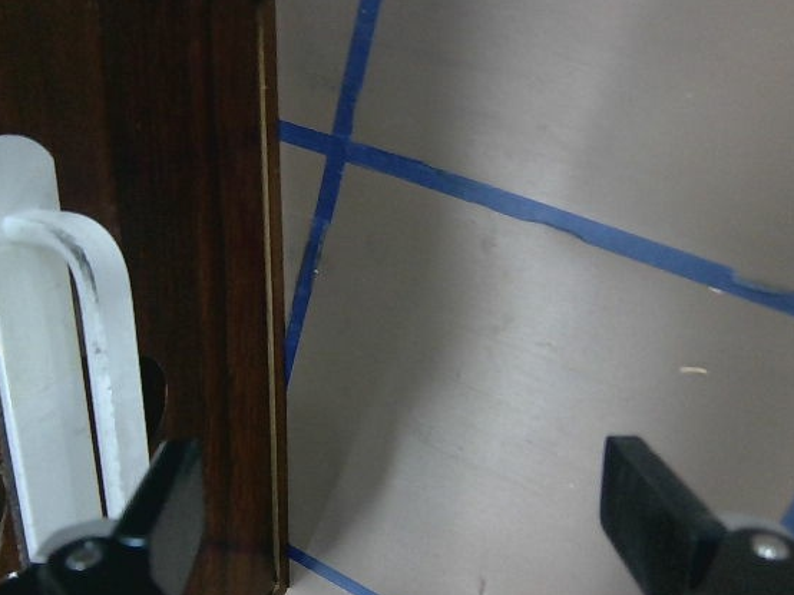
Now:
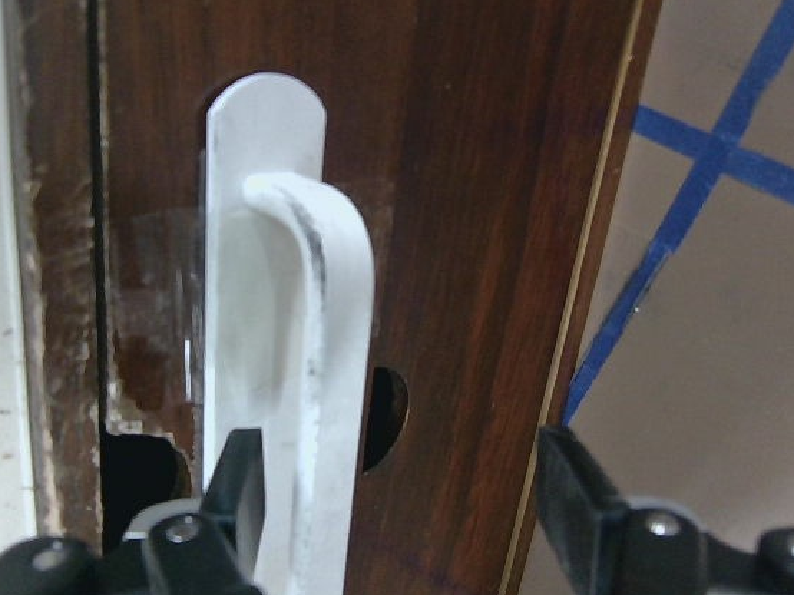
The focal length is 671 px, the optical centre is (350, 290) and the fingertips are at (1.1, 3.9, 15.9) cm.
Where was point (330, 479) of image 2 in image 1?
[128, 431]
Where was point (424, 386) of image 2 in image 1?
[175, 365]
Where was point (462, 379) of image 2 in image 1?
[202, 353]
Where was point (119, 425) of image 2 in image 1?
out of view
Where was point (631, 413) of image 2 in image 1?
[331, 350]
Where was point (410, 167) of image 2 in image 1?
[124, 192]
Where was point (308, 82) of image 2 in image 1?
[35, 138]
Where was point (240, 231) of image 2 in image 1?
[6, 262]
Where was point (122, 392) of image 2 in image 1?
out of view
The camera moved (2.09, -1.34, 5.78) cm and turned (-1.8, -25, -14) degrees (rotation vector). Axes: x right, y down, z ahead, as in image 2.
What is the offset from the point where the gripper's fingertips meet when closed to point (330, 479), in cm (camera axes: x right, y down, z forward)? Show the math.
Same point in image 1: (128, 431)
Lens distortion: small
With the camera's turn undone = (128, 431) rotated by (1.8, 25, 14) degrees = (403, 383)
Disparity in y = 383 − 479 = -96 px
Pixels from centre = 383 − 290 = 93 px
Depth = (focal length × move down − pixels from centre × move ahead) ÷ disparity = (671 × (-1.34) − 93 × 5.78) ÷ (-96) = (-899.14 − 537.54) ÷ (-96) = -1436.68 ÷ (-96) = 15.0 cm
Right of the camera = (x − centre x) × depth ÷ focal length = (330 − 350) × 15.0 ÷ 671 = -0.4 cm
Down from the camera = (y − centre y) × depth ÷ focal length = (479 − 290) × 15.0 ÷ 671 = 4.2 cm
Offset = (right, down, depth) − fingertips = (-0.4, 4.2, 15.0) − (1.1, 3.9, 15.9) = (-1.5, 0.3, -0.9) cm
Would closing now pinch that exact spot? yes
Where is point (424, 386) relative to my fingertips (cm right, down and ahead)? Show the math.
Same point in image 1: (175, 365)
Lens distortion: small
With the camera's turn undone = (175, 365) rotated by (1.8, 25, 14) degrees = (460, 334)
Disparity in y = 334 − 386 = -52 px
Pixels from centre = 334 − 290 = 44 px
Depth = (focal length × move down − pixels from centre × move ahead) ÷ disparity = (671 × (-1.34) − 44 × 5.78) ÷ (-52) = (-899.14 − 254.32) ÷ (-52) = -1153.46 ÷ (-52) = 22.2 cm
Right of the camera = (x − centre x) × depth ÷ focal length = (424 − 350) × 22.2 ÷ 671 = 2.4 cm
Down from the camera = (y − centre y) × depth ÷ focal length = (386 − 290) × 22.2 ÷ 671 = 3.2 cm
Offset = (right, down, depth) − fingertips = (2.4, 3.2, 22.2) − (1.1, 3.9, 15.9) = (1.3, -0.7, 6.3) cm
Would closing now pinch that exact spot? no
